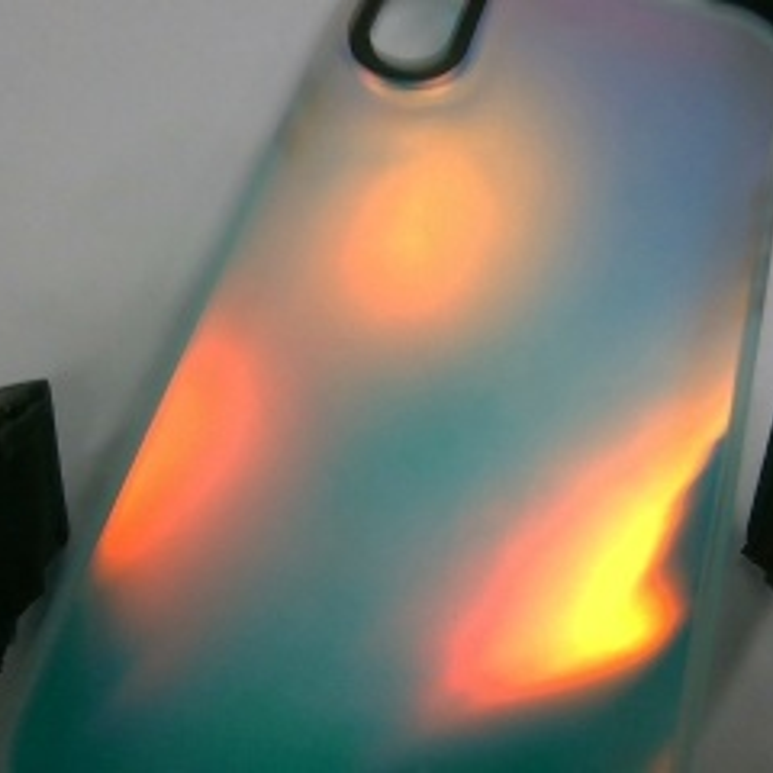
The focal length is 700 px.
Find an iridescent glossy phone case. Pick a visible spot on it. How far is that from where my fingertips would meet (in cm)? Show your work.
Where the fingertips would meet: pixel (401, 433), depth ≈ 11.4 cm
Iridescent glossy phone case: pixel (391, 587), depth ≈ 8.4 cm
Forward = object depth - fingertip depth = 8.4 - 11.4 = -3.0 cm
Right of the fingertips ≈ -0.4 cm
Down from the fingertips ≈ 1.7 cm
Straight-line distance = √(forward² + right² + down²) = √((-3.0)² + (-0.4)² + 1.7²) = 3.5 cm
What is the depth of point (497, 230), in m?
0.110
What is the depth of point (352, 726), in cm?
8.0
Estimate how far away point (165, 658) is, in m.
0.083
